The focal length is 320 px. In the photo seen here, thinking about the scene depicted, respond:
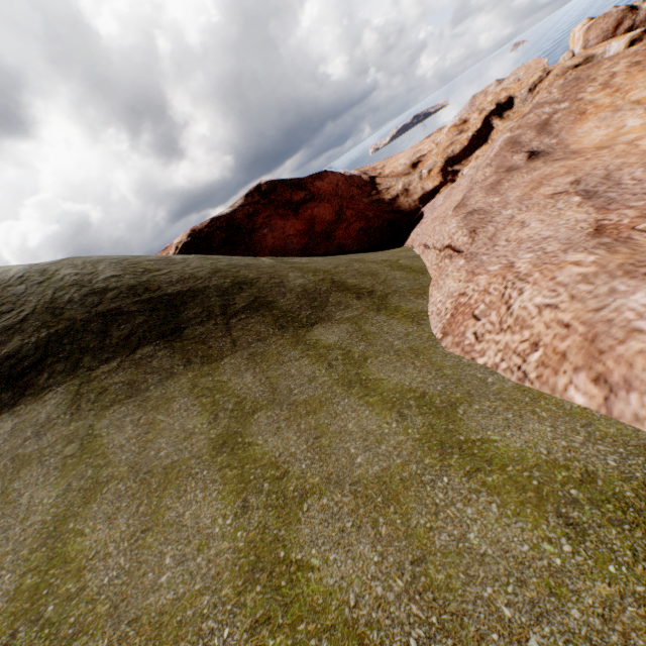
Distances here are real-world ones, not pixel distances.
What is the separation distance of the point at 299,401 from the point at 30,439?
23.9ft

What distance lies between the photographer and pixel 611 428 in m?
4.46

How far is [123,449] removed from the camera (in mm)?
7453

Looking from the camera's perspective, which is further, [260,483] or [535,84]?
[535,84]

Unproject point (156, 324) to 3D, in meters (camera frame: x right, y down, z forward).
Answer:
(-5.93, 0.05, 11.53)

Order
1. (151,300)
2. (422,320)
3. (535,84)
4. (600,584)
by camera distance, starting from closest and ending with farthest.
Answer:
(600,584), (422,320), (151,300), (535,84)

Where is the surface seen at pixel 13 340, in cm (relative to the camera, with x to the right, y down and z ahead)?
(-1091, 62, 1139)

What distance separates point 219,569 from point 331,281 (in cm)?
1090

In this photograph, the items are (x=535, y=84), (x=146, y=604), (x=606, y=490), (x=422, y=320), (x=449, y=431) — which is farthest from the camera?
(x=535, y=84)

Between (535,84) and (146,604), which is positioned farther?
(535,84)

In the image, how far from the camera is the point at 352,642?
3.06 metres

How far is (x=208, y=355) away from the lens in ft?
33.8

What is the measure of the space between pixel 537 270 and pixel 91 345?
1339cm

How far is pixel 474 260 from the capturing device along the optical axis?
10211 mm

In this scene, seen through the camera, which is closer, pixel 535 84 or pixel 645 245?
pixel 645 245

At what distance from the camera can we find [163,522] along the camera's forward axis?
532cm

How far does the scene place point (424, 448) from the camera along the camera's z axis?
525 cm

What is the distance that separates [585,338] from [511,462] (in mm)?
2680

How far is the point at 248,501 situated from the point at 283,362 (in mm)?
4531

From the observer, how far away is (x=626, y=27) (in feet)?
145

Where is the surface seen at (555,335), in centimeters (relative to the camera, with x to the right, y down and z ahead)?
(430, 23, 597)

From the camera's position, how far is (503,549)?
3.45 meters

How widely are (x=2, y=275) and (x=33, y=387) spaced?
8034 mm
